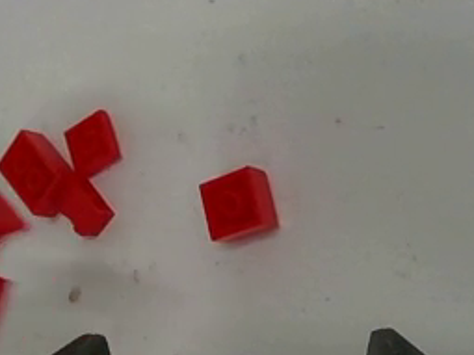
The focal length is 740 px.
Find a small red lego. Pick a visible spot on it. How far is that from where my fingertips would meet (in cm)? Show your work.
Where the fingertips would meet: pixel (238, 347), depth ≈ 14.9 cm
Small red lego: pixel (237, 199), depth ≈ 19.6 cm
Ahead = object depth - fingertip depth = 19.6 - 14.9 = 4.7 cm
Right of the fingertips ≈ -0.2 cm
Down from the fingertips ≈ -3.3 cm
Total distance = √(ahead² + right² + down²) = √(4.7² + (-0.2)² + (-3.3)²) = 5.7 cm
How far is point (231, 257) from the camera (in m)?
0.205
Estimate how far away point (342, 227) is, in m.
0.190
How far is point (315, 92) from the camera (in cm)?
19.5
